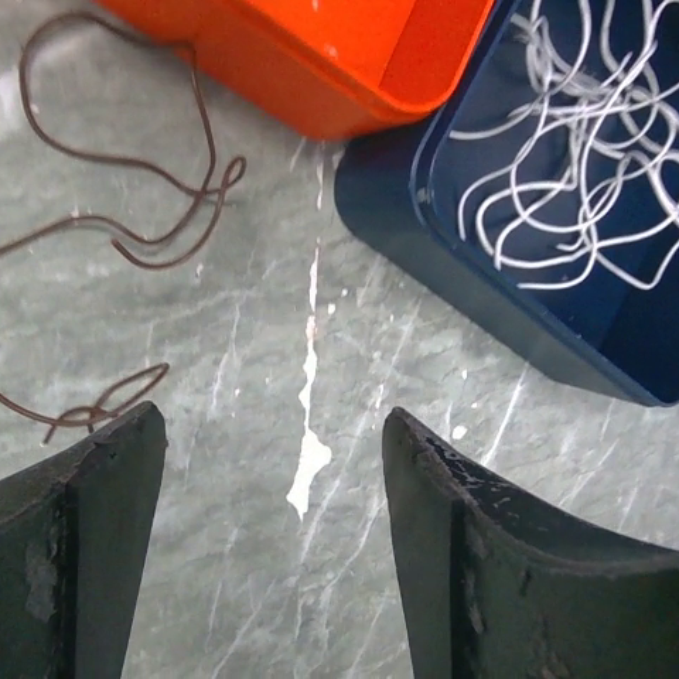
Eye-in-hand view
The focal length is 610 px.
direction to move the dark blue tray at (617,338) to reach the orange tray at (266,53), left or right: left
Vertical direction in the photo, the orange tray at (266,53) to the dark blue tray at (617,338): down.
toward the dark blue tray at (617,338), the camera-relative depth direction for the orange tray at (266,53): farther
